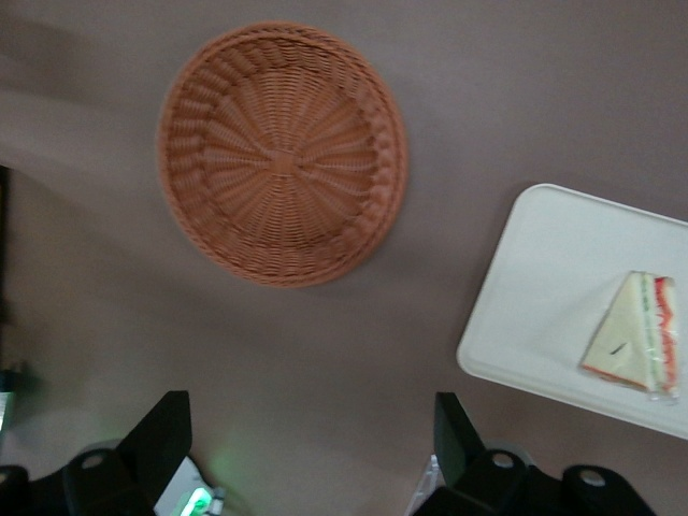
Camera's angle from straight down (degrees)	17
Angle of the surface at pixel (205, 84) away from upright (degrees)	32
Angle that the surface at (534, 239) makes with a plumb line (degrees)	89
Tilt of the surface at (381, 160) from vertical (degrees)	38
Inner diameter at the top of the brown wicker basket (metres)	0.273
